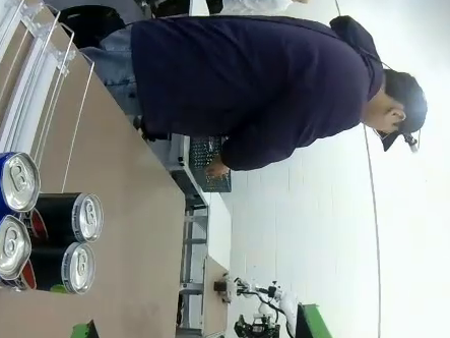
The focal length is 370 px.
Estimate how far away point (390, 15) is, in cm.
450.0
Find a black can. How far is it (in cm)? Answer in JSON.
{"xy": [63, 218], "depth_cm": 36.9}
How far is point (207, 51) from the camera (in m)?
0.90
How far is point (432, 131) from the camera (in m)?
4.08
